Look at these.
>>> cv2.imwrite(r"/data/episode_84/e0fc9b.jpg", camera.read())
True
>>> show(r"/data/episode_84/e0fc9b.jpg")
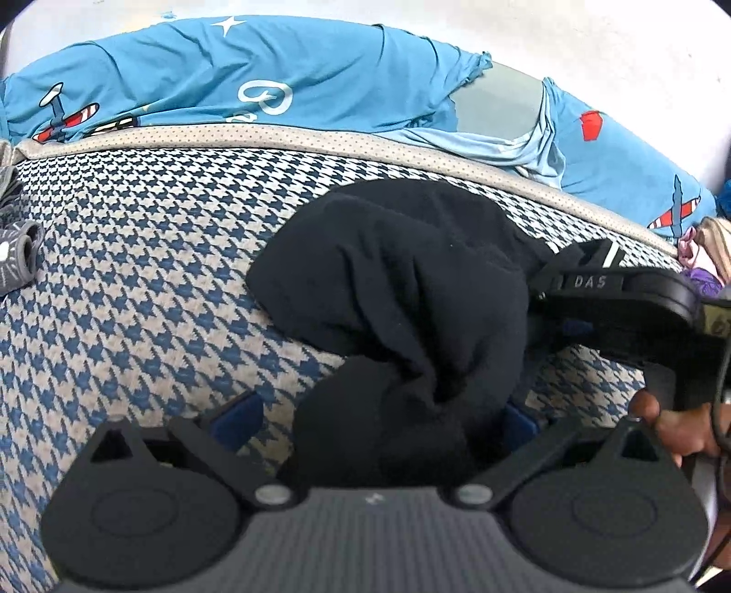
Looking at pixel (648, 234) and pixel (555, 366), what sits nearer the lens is pixel (555, 366).
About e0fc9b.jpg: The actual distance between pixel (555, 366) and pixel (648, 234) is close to 46.2 cm.
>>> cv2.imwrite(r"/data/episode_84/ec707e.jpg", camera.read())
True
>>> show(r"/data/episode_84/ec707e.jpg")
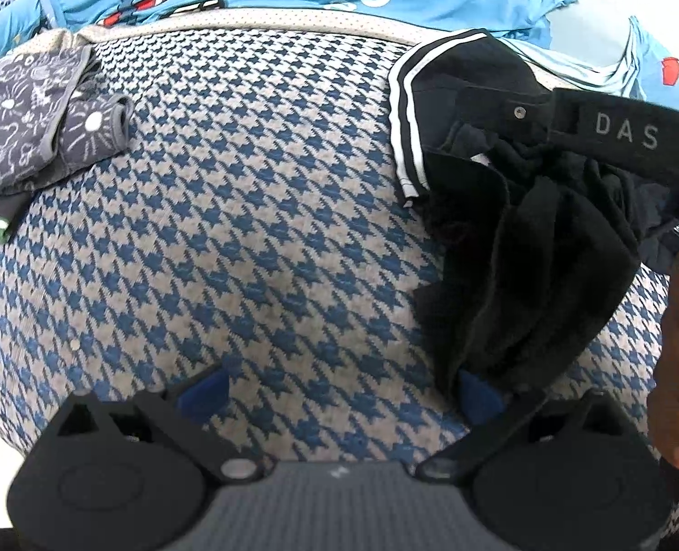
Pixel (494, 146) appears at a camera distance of 22.3 cm.
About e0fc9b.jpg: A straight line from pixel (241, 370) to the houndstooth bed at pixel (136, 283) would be 11.5 cm long.
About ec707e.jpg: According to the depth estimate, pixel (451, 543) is 3.8 cm from the camera.
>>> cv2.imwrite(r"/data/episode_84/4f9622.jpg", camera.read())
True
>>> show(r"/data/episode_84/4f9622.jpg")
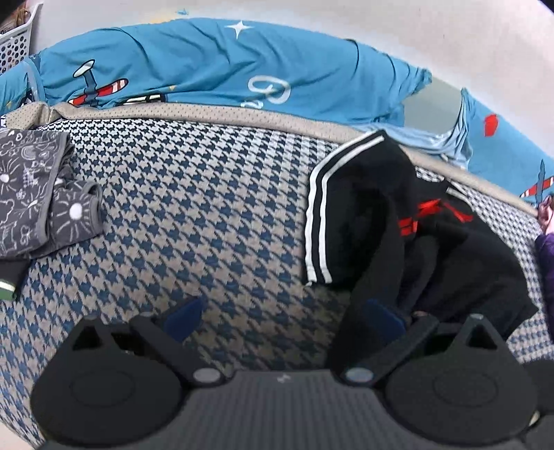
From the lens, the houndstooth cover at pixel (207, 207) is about 28.2 cm away.
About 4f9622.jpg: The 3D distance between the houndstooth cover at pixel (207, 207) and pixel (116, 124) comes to 27.5 cm.
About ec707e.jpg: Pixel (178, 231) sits 20.5 cm from the camera.
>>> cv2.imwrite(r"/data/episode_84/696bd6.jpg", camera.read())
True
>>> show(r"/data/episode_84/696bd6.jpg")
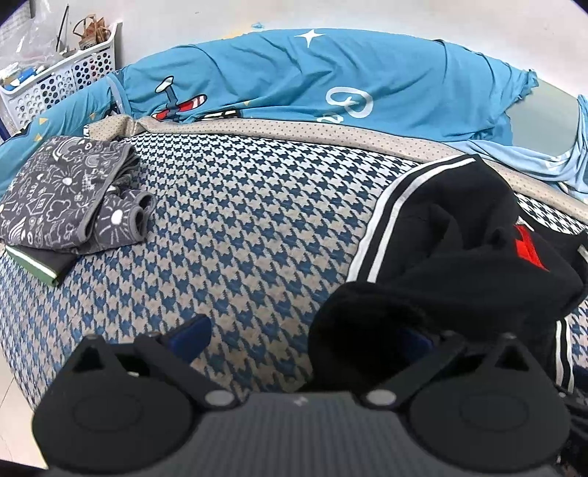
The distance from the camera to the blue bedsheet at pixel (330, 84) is 35.2 cm.
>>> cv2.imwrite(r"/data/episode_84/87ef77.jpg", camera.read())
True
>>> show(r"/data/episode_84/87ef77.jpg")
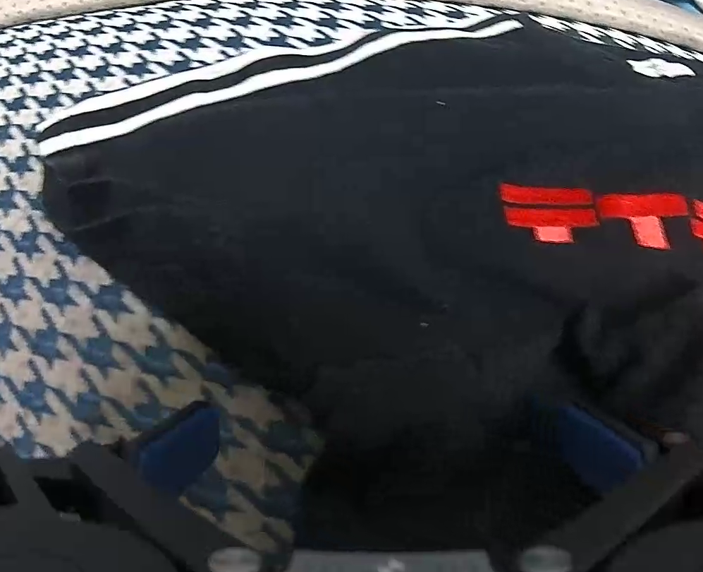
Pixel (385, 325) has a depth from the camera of 17.7 cm.
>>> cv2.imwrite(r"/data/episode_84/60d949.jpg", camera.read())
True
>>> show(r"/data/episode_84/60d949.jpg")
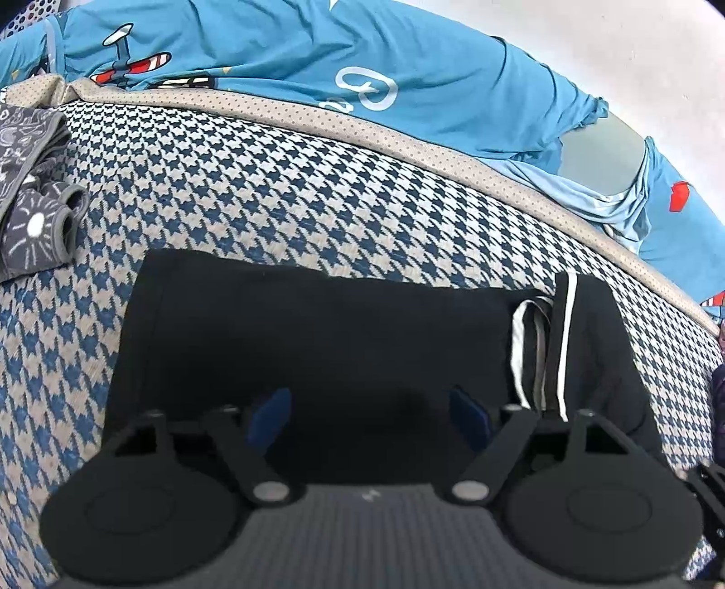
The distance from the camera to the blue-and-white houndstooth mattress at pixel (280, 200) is 25.8 cm.
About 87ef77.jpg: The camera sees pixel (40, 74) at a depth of 25.0 cm.
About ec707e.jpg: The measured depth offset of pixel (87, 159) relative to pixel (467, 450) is 14.4 cm.
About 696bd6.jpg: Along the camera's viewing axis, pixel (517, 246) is 14.2 cm out.
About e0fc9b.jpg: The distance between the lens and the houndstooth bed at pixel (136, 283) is 20.9 cm.
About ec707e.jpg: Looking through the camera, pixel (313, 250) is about 20.6 cm away.
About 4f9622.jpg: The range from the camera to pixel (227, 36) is 32.4 cm.
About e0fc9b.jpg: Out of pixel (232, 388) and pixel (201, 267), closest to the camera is pixel (232, 388).
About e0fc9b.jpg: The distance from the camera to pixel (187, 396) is 16.9 cm.
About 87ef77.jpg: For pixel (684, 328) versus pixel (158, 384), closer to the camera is pixel (684, 328).
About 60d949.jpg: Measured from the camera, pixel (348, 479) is 16.0 cm away.
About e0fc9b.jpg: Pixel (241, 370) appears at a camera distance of 19.1 cm.
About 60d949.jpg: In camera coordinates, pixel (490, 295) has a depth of 23.4 cm.
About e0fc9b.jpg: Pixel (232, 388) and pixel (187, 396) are 2.8 cm apart.
